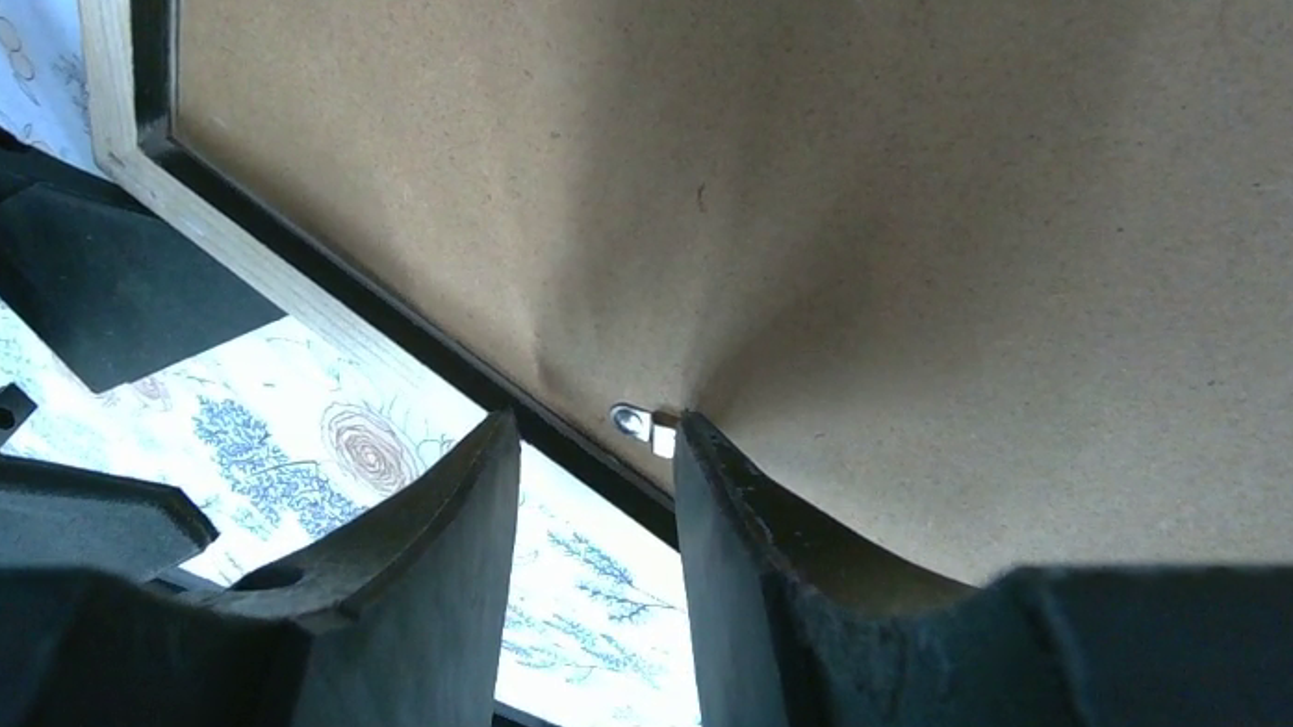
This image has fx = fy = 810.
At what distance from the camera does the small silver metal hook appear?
Around 6.1 inches.
